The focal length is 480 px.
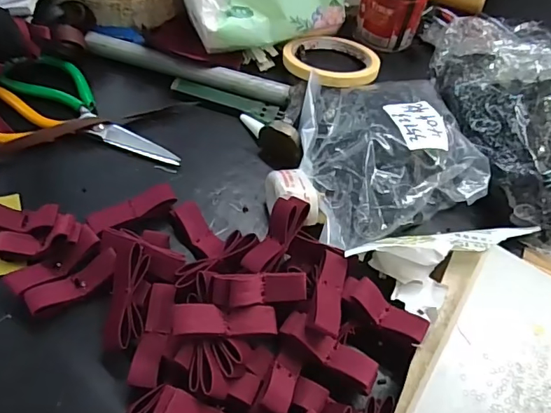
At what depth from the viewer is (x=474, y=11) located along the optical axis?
50.5cm

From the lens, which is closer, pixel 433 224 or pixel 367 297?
pixel 367 297

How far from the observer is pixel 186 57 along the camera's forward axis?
0.438m

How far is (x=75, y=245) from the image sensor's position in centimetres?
33.5

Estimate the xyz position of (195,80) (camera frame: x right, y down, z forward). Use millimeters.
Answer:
(-74, -117, 441)

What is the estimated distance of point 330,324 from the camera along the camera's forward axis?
0.974 feet

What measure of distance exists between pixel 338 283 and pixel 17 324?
0.216 metres

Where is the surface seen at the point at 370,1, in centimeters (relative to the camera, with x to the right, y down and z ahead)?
(9.5, -20.6, 47.6)

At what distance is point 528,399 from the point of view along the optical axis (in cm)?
28.0

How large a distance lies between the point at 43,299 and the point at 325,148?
0.236 m

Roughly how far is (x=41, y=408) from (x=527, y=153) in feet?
1.240

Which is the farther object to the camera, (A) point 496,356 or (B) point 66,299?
(B) point 66,299

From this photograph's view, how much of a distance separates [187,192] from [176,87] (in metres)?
0.113

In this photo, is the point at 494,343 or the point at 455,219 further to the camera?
the point at 455,219

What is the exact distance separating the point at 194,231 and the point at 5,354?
146mm

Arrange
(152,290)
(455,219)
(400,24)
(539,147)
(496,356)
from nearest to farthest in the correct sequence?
(496,356)
(152,290)
(539,147)
(455,219)
(400,24)

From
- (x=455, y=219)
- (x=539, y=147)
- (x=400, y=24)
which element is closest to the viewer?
(x=539, y=147)

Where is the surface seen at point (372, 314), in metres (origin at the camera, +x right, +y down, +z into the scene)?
(0.064, 0.072, 0.324)

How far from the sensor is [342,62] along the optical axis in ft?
1.608

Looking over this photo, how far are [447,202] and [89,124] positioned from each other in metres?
0.310

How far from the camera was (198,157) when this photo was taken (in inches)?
16.22

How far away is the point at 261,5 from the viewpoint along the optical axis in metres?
0.438

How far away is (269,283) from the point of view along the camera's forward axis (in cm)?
31.1
